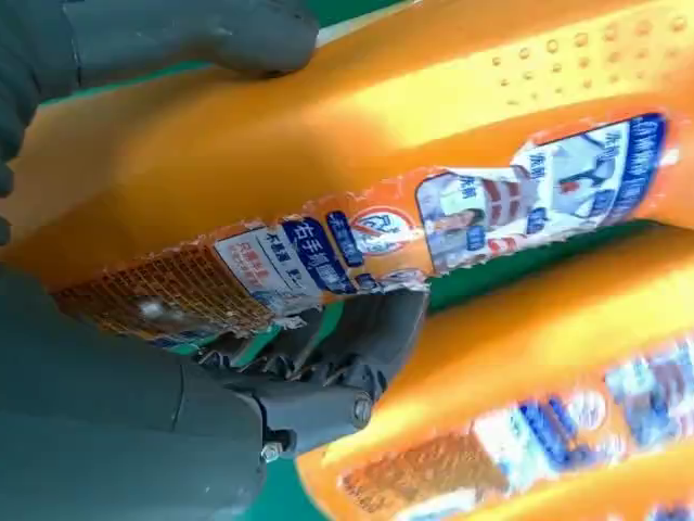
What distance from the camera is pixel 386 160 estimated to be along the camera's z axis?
0.106 metres

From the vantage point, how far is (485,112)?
102 millimetres

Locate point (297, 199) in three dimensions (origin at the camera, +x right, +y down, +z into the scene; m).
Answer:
(-0.012, -0.015, 0.112)

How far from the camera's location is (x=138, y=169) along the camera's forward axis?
10.8cm

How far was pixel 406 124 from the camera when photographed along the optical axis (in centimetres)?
10.3

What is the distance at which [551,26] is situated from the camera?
9.5 cm

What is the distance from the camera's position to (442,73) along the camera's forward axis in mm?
98

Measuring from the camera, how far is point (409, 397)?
18.0cm

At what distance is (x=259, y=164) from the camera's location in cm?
10.6

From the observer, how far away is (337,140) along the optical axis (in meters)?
0.104

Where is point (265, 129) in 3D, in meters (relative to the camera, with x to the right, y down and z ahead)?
(-0.018, -0.029, 0.103)
